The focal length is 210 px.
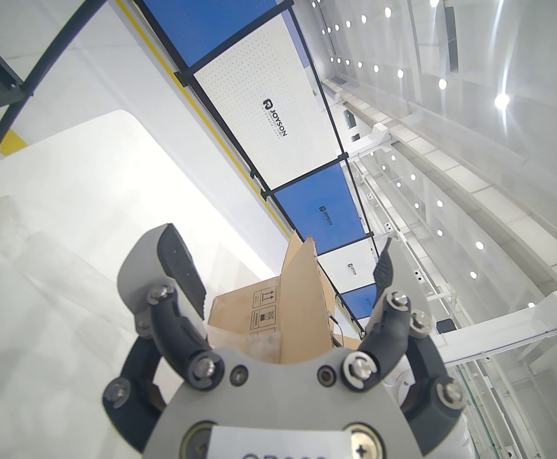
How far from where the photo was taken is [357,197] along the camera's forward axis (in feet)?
9.305

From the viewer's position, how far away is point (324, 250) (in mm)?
3519

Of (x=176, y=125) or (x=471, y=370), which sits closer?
(x=176, y=125)

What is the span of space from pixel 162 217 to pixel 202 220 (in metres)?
0.113

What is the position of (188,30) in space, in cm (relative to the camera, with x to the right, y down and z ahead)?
(-82.9, -171.9, 166.7)

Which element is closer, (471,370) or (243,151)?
(243,151)

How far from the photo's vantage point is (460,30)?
12.205 ft

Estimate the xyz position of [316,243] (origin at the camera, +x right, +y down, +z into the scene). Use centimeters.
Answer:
(53.4, 22.4, 340.8)

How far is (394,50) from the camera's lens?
5.619m

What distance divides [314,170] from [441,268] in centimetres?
643.7

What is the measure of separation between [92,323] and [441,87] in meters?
7.288

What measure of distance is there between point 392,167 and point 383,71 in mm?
3092

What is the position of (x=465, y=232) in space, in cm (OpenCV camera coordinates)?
(505.8, 6.9, 559.4)

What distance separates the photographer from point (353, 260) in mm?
3677

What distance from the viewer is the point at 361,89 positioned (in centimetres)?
748.9

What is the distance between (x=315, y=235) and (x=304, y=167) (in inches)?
45.92

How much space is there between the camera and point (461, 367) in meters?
5.969

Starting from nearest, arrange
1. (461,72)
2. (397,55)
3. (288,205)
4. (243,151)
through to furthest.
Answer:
(243,151), (288,205), (461,72), (397,55)

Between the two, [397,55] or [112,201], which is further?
[397,55]

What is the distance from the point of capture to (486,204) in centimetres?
464.0

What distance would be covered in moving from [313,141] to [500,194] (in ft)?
17.497

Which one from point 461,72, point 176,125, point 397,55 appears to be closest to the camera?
point 176,125

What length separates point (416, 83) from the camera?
5499 mm
